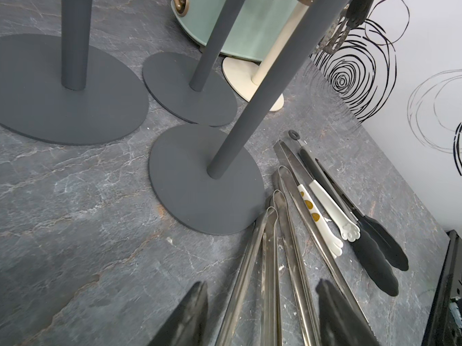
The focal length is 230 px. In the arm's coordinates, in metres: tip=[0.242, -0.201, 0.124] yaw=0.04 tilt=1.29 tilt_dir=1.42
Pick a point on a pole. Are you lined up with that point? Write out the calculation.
Pole: at (73, 42)
Where the gripper would land if it went straight down: (170, 332)
Offset right in the picture ≈ -0.149 m
Offset up in the picture ≈ 0.175 m
Picture right, in the arm's axes = (cos(yaw), sin(yaw)) = (cos(0.04), sin(0.04)) = (0.999, 0.040)
Picture up, in the arm's axes = (-sin(yaw), cos(yaw)) = (-0.040, 0.999)
Move = offset right * picture right + offset up * picture up = -0.149 * (0.999, 0.040) + 0.175 * (-0.040, 0.999) = (-0.156, 0.169) m
New position = tip + move = (0.242, -0.201) + (-0.156, 0.169) = (0.086, -0.032) m
Length of the move = sqrt((-0.156)^2 + 0.169^2) = 0.230 m
Lined up (within 0.02 m)? 0.230 >= 0.02, so no
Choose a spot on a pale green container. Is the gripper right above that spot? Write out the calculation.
Pale green container: at (264, 13)
Where the gripper would land if it went straight down: (170, 332)
Offset right in the picture ≈ 0.017 m
Offset up in the picture ≈ 0.418 m
Picture right, in the arm's axes = (cos(yaw), sin(yaw)) = (cos(0.04), sin(0.04)) = (0.999, 0.040)
Picture up, in the arm's axes = (-sin(yaw), cos(yaw)) = (-0.040, 0.999)
Move = offset right * picture right + offset up * picture up = 0.017 * (0.999, 0.040) + 0.418 * (-0.040, 0.999) = (0.000, 0.418) m
New position = tip + move = (0.242, -0.201) + (0.000, 0.418) = (0.242, 0.217) m
Length of the move = sqrt(0.000^2 + 0.418^2) = 0.418 m
Lined up (within 0.02 m)? 0.418 >= 0.02, so no
